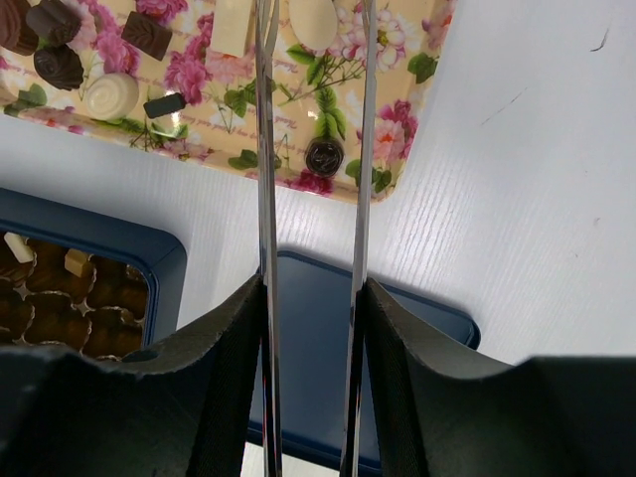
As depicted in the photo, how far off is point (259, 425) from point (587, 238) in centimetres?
31.2

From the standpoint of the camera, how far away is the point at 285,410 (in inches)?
13.61

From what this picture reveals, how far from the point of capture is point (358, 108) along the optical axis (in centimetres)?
26.3

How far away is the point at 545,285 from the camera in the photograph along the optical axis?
29.9cm

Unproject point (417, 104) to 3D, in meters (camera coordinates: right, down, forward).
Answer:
(0.063, -0.086, 0.250)

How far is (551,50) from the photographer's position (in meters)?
0.249

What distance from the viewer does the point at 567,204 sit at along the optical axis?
279 millimetres

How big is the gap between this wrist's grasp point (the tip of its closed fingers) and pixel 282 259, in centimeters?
15.4

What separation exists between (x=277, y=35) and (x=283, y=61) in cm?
1.6

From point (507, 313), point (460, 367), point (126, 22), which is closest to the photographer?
point (460, 367)

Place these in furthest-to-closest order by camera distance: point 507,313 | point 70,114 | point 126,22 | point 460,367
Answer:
point 507,313
point 70,114
point 126,22
point 460,367

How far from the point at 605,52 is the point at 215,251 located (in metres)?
0.301

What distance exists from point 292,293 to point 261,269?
36 mm

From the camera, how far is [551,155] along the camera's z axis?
0.883 ft

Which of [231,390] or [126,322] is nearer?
[231,390]

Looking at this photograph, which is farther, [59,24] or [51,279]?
[51,279]

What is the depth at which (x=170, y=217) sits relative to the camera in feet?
0.969

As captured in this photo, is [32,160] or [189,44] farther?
[32,160]

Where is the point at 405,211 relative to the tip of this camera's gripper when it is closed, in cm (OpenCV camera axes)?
(6.6, -3.8, 13.7)

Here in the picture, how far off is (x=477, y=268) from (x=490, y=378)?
0.274 metres

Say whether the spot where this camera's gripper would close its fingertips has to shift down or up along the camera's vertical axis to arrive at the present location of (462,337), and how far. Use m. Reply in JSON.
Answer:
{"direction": "down", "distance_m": 0.063}

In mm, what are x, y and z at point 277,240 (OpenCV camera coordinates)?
(-32, 2, 298)

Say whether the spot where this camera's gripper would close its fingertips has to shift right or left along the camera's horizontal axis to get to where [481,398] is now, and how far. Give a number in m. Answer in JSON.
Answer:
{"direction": "right", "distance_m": 0.022}

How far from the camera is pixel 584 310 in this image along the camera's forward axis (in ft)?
0.997

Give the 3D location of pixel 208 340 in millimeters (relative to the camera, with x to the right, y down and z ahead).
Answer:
(-24, 22, 84)

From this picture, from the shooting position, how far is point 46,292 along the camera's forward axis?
26.9 centimetres

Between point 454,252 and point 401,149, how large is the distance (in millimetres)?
91
